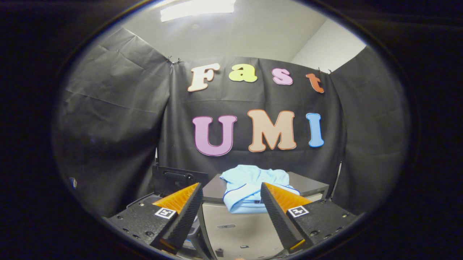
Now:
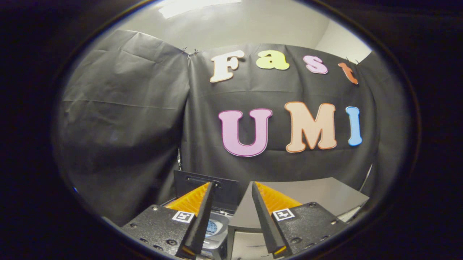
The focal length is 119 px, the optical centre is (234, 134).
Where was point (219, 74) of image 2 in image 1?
[195, 84]
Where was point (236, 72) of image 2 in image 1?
[210, 83]
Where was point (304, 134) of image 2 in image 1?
[264, 137]
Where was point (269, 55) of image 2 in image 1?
[241, 68]
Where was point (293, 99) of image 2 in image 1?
[256, 107]
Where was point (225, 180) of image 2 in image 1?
[197, 172]
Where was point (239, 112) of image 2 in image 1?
[210, 118]
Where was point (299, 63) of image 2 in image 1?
[267, 76]
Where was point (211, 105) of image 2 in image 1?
[187, 111]
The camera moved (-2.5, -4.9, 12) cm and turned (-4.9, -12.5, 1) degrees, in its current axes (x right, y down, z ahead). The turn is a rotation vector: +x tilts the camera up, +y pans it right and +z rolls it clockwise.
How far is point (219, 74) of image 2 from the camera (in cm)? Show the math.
In image 1: (195, 84)
Lens distortion: too large to triangulate
Depth ≈ 72.8 cm
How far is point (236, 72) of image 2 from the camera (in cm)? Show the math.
In image 1: (210, 83)
Lens distortion: too large to triangulate
Depth ≈ 69.7 cm
